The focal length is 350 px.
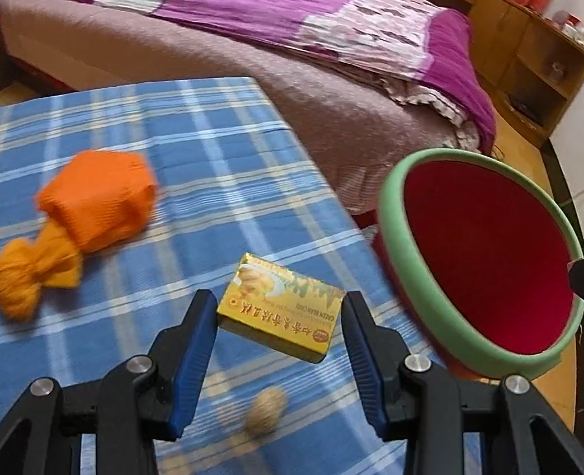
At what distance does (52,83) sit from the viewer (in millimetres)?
976

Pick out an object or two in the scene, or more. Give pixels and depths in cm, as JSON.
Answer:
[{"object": "walnut-like shell", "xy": [268, 410], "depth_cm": 16.6}, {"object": "orange knitted hat", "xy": [86, 227], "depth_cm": 18.8}, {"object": "purple quilt", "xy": [259, 9], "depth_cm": 69.2}, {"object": "yellow snack box", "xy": [282, 316], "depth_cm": 11.2}, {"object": "bin", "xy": [483, 260], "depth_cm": 41.1}]

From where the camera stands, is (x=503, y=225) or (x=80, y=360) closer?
(x=80, y=360)

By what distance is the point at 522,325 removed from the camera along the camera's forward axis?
32.8cm

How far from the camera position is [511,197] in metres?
0.35

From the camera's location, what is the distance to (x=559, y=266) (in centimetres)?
29.8

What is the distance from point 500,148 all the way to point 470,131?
140.4 cm

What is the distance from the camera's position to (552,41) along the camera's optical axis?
1596 millimetres

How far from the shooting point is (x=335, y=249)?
0.26 m

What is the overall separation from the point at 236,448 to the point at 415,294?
15.3cm

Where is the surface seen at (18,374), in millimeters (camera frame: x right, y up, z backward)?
(-162, -86, -145)

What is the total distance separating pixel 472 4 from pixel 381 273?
2914mm

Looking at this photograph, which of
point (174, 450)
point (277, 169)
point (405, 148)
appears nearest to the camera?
point (174, 450)

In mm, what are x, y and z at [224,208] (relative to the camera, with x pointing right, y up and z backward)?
(-52, 22, -262)

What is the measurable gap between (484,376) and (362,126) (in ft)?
1.77

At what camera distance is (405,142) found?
638 millimetres

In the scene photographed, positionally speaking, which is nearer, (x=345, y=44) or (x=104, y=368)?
(x=104, y=368)

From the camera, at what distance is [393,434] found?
0.07 metres
